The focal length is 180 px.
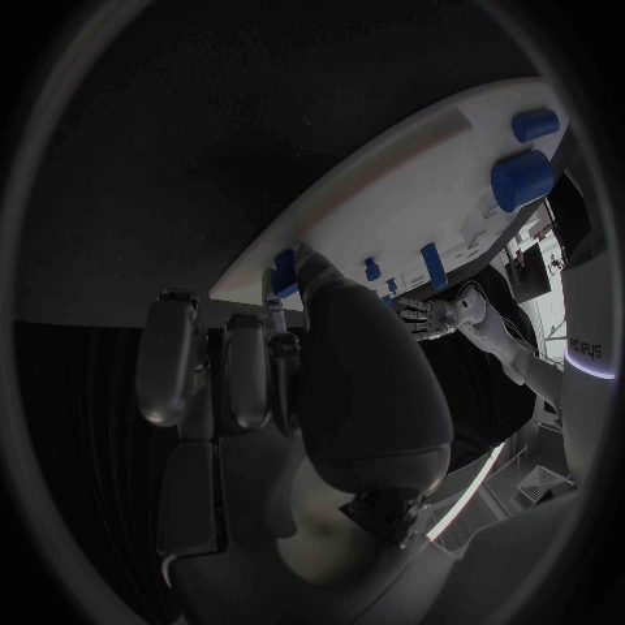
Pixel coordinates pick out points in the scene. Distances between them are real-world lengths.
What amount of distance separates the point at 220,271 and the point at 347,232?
10.7 cm

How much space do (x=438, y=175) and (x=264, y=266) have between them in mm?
135

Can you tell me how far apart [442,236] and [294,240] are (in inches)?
5.86

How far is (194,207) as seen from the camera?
81 millimetres

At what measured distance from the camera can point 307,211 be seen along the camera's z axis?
0.312 feet

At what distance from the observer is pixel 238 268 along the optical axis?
133 mm

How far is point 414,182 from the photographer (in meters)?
0.076

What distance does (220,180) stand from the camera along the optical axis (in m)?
0.074

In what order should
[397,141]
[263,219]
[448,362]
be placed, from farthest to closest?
[448,362], [263,219], [397,141]

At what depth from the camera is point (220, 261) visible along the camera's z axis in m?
0.129

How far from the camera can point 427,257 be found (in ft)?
0.498

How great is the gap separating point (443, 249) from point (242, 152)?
27.4 cm

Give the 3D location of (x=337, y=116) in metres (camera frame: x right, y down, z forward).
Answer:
(0.014, -0.072, 0.061)

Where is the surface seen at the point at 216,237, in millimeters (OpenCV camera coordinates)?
(-63, -41, 107)

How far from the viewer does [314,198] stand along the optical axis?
9.2cm

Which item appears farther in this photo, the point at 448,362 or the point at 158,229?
the point at 448,362

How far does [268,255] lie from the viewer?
0.130 meters

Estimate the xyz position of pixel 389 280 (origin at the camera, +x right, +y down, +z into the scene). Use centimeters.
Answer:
(13.5, -4.1, 26.8)

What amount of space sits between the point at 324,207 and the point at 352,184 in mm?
18

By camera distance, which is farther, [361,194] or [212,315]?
[212,315]

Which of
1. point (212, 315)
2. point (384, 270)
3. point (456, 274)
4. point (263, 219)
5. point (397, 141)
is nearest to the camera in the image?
point (397, 141)

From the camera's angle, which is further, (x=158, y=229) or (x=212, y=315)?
(x=212, y=315)

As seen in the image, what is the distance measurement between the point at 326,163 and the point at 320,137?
0.014 metres
